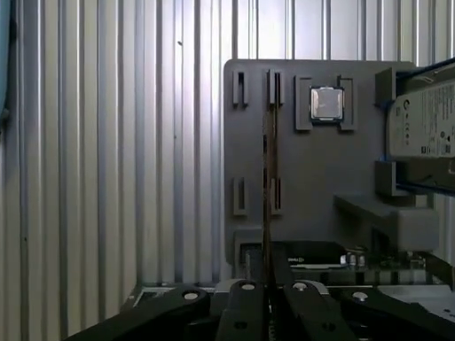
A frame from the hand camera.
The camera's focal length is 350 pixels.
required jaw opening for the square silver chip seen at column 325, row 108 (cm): 3.4
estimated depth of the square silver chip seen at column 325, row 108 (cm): 35.7
